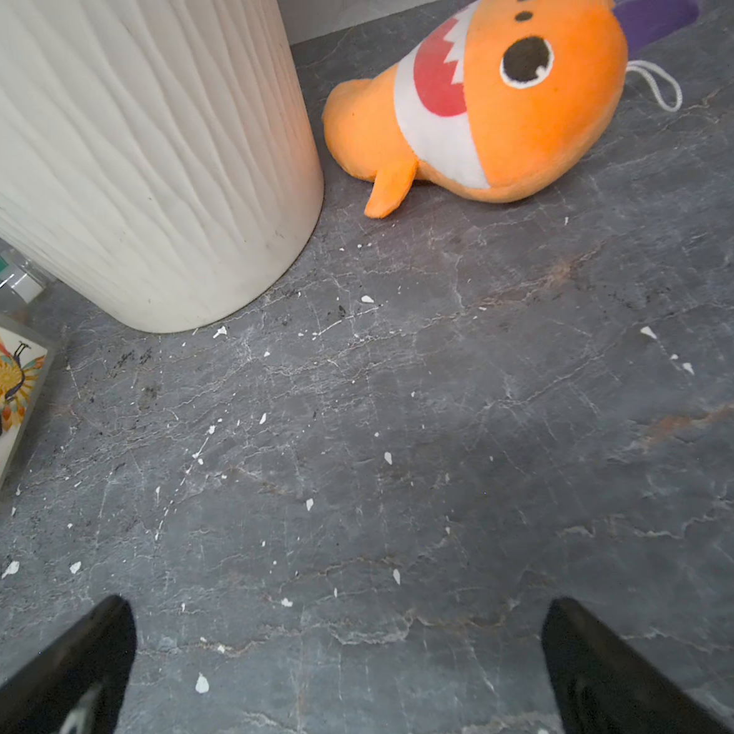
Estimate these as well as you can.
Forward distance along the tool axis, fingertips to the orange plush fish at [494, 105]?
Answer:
~188 mm
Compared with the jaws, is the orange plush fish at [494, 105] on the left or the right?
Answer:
right
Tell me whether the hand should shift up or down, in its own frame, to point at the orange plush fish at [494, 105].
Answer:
up
